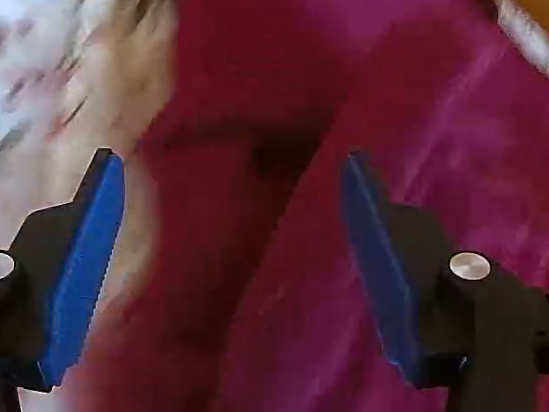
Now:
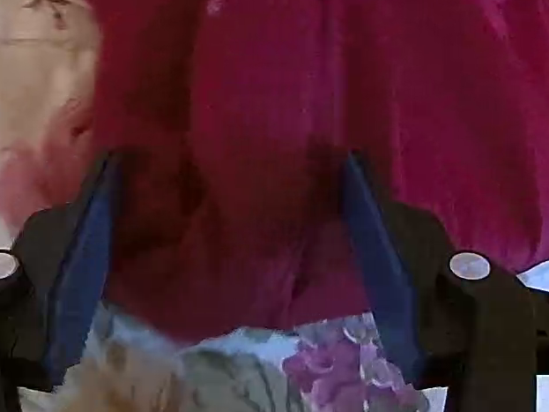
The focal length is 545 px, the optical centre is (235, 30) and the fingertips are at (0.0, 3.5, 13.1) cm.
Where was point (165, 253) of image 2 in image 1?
out of view
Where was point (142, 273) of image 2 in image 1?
out of view
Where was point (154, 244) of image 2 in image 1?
out of view
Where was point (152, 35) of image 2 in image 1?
[208, 270]
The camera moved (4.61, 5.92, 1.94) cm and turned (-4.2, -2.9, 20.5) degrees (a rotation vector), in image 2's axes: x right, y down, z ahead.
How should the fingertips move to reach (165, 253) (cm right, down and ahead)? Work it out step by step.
In image 1: out of view, so can't triangulate
Estimated depth ≈ 11.3 cm
Right of the camera ≈ -1.6 cm
Down from the camera ≈ 5.0 cm
From the fingertips = (right, down, depth) − fingertips = (-1.6, 5.0, 11.3) − (0.0, 3.5, 13.1) = (-1.6, 1.5, -1.8) cm
Is that point where the fingertips would close? yes
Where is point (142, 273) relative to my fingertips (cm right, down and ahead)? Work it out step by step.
In image 1: out of view, so can't triangulate
Estimated depth ≈ 11.1 cm
Right of the camera ≈ -2.1 cm
Down from the camera ≈ 5.4 cm
From the fingertips = (right, down, depth) − fingertips = (-2.1, 5.4, 11.1) − (0.0, 3.5, 13.1) = (-2.1, 1.9, -2.0) cm
Is that point where the fingertips would close? maybe
